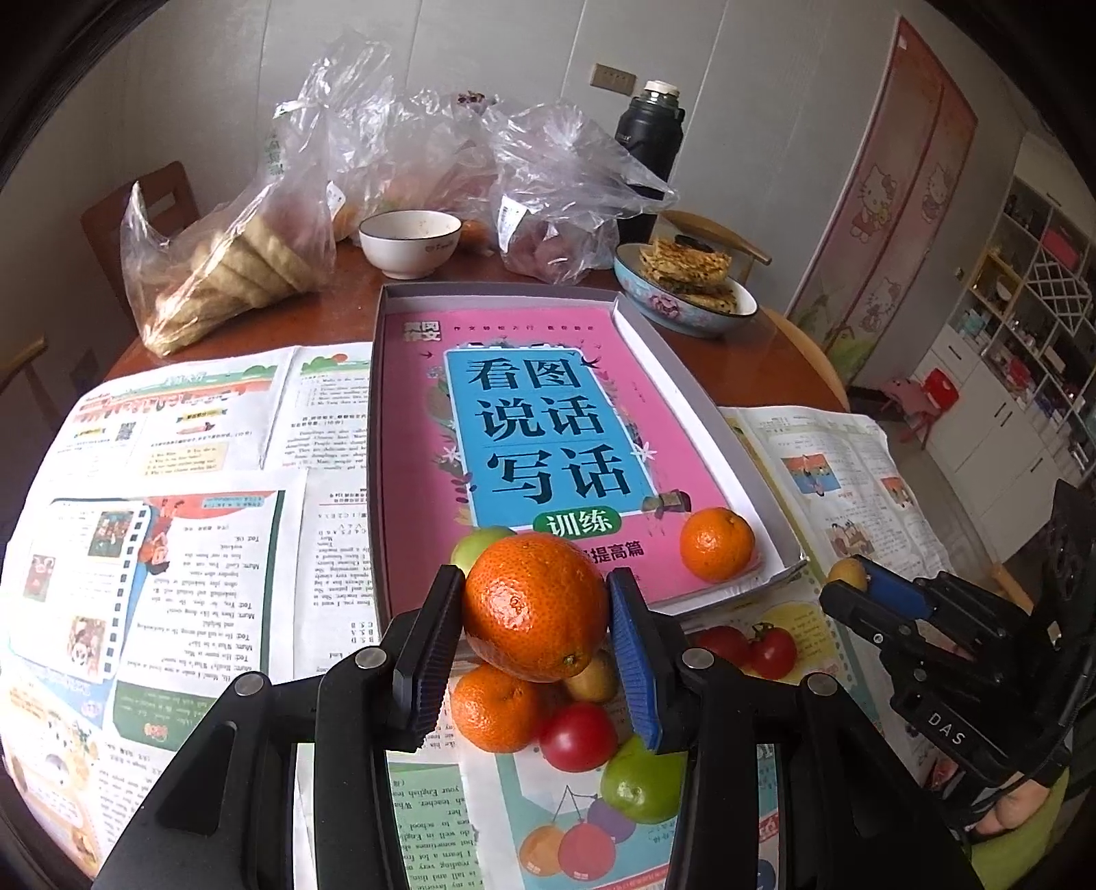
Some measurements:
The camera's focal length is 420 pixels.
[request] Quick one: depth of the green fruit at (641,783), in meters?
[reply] Approximately 0.126 m.
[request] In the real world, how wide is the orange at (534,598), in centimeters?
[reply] Approximately 4.0 cm.
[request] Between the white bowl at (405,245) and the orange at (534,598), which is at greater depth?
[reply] The white bowl.
